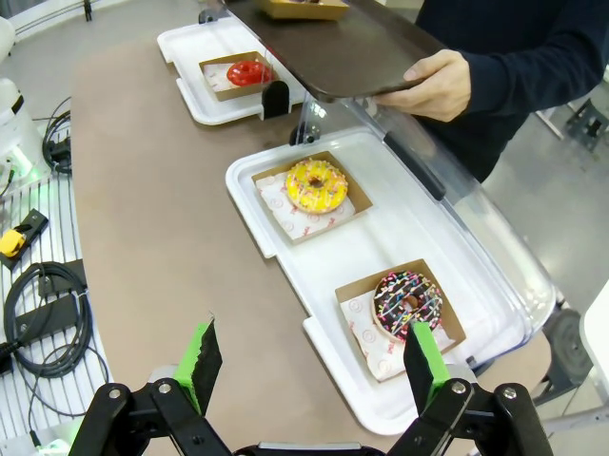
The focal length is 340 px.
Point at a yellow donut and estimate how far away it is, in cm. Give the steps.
Pixel: (316, 185)
Opposite edges: (286, 186), (346, 186)
Size in pixels = 346 − 286 = 60 px
True size ≈ 9.1 cm
Distance = focal length × true size / size in pixels = 340 × 9.1 / 60 = 51.6 cm
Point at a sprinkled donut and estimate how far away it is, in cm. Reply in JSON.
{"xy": [404, 294], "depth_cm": 42.6}
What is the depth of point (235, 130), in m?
0.613
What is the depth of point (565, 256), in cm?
172.5
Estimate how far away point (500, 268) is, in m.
0.294
